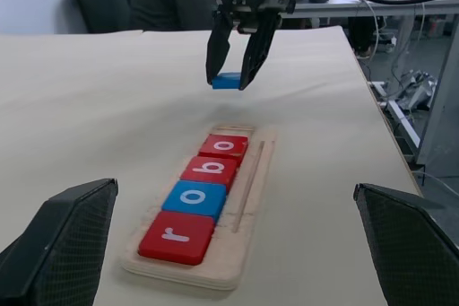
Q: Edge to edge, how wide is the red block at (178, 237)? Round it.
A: approximately 3 cm
